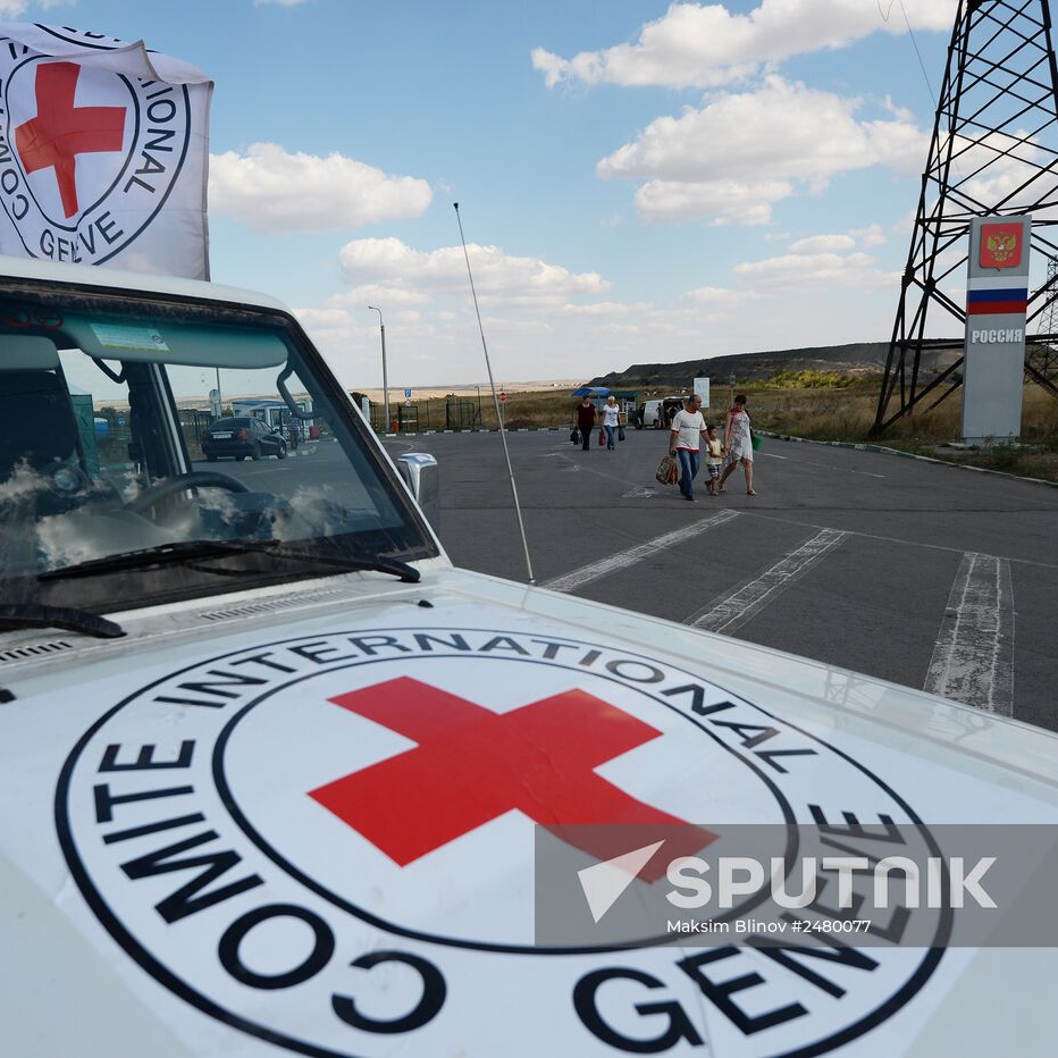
From where the picture was taken, the windshield wiper at pixel (227, 550) is about 1.50 m away.
Between the car antenna at pixel (496, 399) and pixel (171, 578), the one that lies farther from the camera is the car antenna at pixel (496, 399).
Seen from the camera, pixel (173, 409) lies at a depth of 1.80 m.
